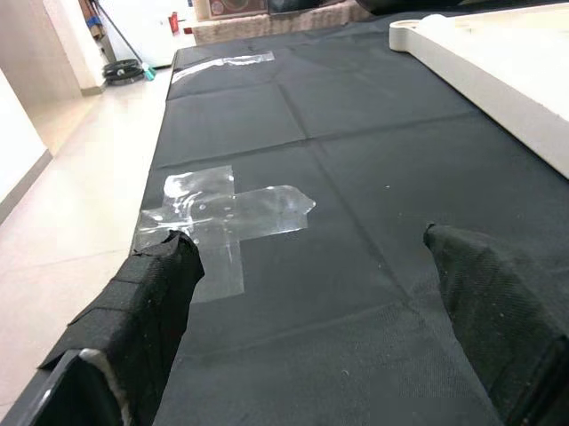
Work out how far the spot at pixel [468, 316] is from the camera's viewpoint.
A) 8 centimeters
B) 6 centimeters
A)

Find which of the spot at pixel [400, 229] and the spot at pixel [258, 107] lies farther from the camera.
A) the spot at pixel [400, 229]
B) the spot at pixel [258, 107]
B)

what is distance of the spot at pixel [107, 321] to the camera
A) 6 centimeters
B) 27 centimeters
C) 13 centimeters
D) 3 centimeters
A)

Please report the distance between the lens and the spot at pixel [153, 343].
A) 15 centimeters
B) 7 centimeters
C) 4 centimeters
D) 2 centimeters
B)

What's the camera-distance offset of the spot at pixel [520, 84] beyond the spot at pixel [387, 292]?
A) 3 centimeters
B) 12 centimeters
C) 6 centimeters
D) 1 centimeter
B)

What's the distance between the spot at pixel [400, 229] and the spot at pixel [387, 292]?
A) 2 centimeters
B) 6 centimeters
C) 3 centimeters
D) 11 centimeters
B)

